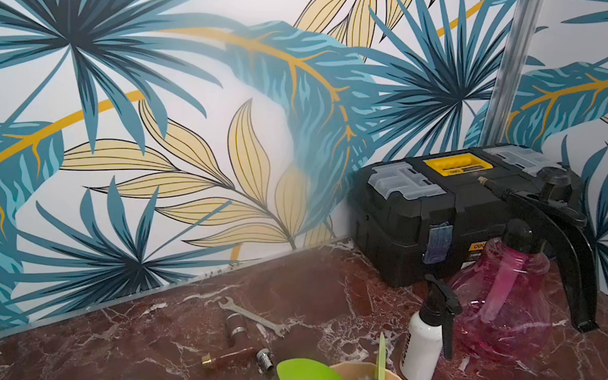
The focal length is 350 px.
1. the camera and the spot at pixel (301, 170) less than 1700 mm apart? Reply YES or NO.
YES.
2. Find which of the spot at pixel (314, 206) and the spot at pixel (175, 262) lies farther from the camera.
spot at pixel (314, 206)
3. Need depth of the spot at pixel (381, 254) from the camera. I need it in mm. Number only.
744
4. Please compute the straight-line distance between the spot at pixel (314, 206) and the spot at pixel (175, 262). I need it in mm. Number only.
339
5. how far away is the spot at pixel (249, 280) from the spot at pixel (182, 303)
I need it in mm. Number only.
146
